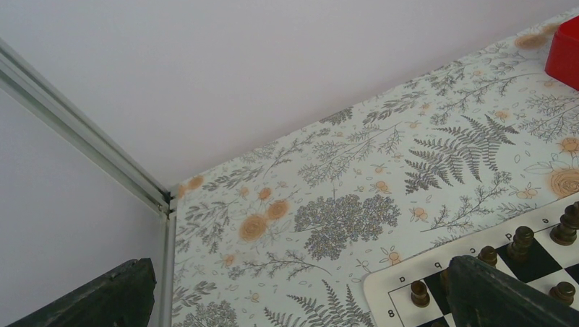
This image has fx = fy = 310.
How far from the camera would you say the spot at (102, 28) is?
37.6 centimetres.
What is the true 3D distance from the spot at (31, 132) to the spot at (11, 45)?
10.2 centimetres.
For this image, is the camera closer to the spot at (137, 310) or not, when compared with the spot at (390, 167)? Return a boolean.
True
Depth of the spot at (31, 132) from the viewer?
37.8 centimetres.
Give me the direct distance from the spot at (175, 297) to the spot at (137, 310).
35.4 centimetres.
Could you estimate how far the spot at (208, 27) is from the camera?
39.9 centimetres.
